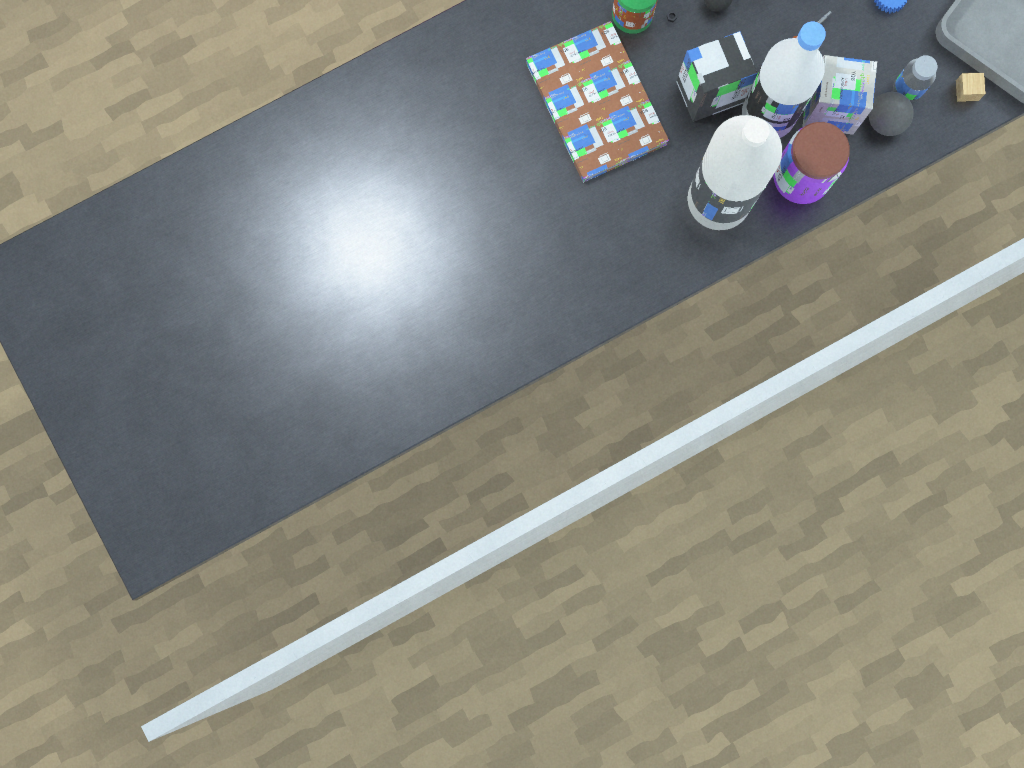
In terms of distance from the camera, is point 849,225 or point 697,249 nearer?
point 697,249

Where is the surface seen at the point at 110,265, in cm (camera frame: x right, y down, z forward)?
(-54.7, -16.2, 205.1)

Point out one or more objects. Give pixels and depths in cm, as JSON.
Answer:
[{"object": "jar", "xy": [812, 162], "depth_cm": 193.8}]

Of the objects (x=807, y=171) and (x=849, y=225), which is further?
(x=849, y=225)

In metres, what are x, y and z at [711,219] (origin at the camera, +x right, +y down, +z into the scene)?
(0.267, -0.220, 2.016)

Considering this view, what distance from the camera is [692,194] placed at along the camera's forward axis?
2.02 metres

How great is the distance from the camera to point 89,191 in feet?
9.20

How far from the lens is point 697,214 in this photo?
203.9cm

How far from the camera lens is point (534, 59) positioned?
207.2 cm

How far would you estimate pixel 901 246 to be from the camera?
2.80m

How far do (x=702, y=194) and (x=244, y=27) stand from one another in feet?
4.08

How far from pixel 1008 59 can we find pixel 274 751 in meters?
1.67

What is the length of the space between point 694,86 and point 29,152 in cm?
140.7

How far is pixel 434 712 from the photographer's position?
2.68 m

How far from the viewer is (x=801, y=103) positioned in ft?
6.34

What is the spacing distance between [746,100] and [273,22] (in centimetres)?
115.4

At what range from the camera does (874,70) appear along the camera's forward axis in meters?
1.97

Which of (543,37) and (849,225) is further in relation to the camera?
(849,225)
